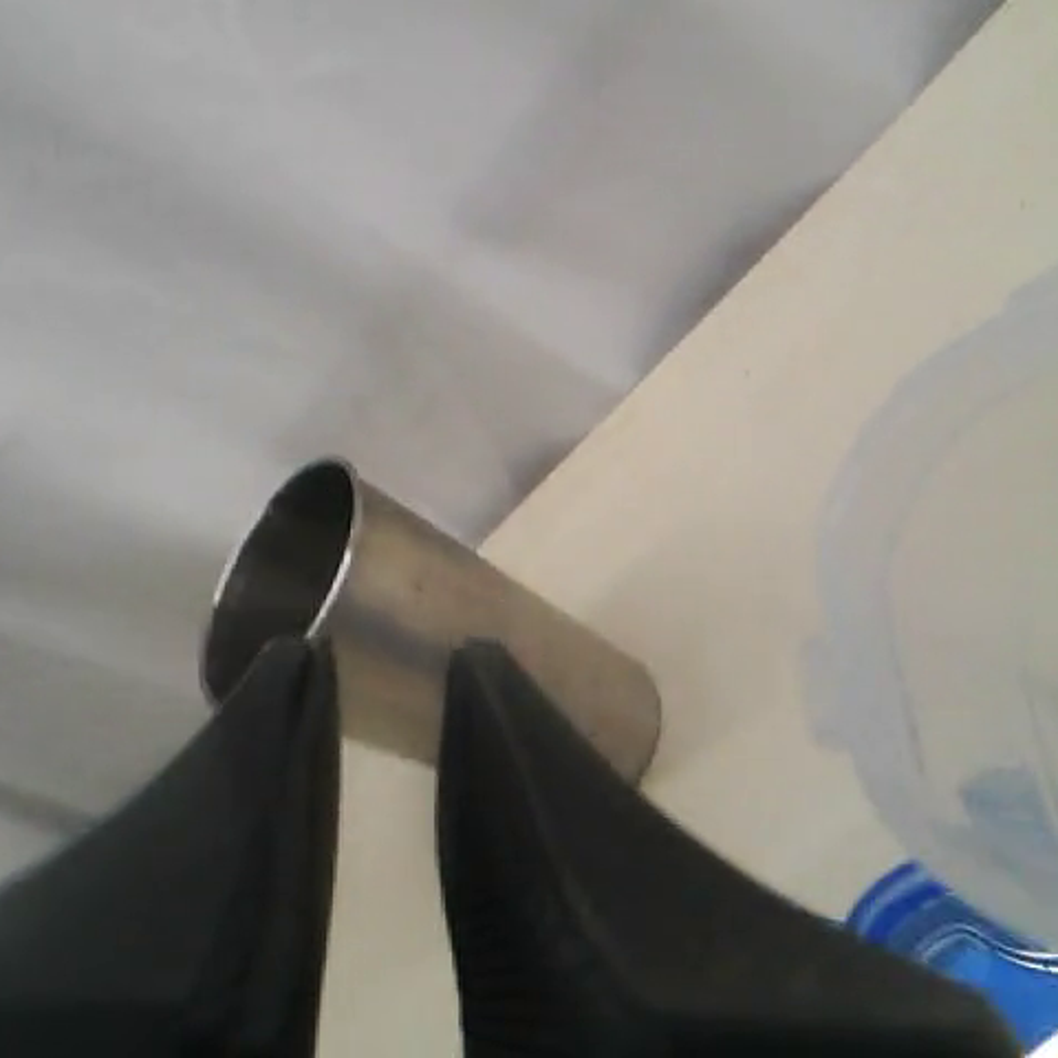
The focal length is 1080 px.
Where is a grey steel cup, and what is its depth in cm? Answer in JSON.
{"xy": [307, 571], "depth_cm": 39.9}
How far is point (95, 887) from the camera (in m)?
0.067
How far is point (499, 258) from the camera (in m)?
0.463
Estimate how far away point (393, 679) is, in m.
0.336
